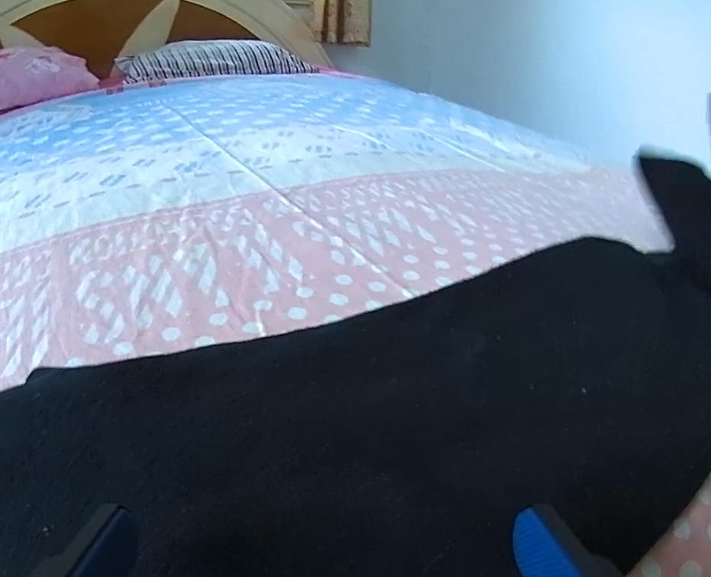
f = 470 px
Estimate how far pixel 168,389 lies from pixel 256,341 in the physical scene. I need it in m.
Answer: Around 0.045 m.
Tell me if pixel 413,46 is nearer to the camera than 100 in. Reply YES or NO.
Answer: YES
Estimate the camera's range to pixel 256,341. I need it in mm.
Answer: It's about 193 mm away.
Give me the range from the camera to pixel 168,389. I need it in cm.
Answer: That's 16.1 cm.
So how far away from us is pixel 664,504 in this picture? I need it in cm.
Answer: The camera is 13.6 cm from pixel 664,504.
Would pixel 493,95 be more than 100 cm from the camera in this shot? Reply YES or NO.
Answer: YES
